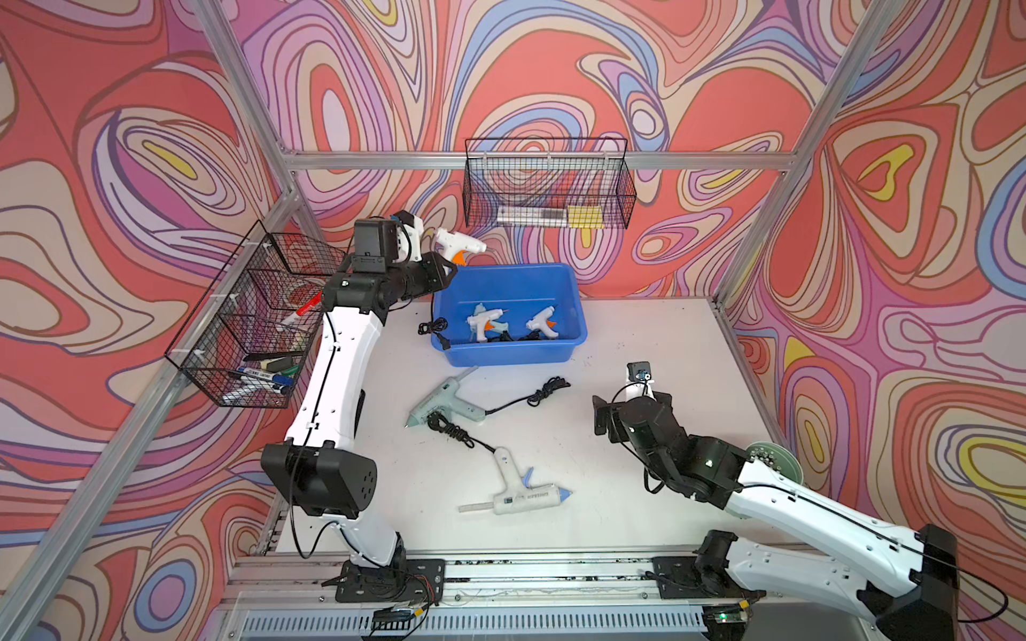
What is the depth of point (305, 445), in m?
0.437
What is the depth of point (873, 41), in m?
0.728
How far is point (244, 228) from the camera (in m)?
0.770
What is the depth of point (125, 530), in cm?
56.3
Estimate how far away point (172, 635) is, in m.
0.634
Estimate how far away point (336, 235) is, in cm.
107.1
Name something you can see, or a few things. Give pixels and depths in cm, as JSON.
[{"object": "large mint glue gun", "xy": [447, 397], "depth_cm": 98.0}, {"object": "clear box in basket", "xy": [537, 216], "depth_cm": 83.7}, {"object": "large white blue glue gun", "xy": [516, 495], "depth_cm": 81.5}]
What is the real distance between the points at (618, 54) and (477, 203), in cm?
44.7
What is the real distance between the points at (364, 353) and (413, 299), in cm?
18.1
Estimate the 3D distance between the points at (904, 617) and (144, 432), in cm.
97.0
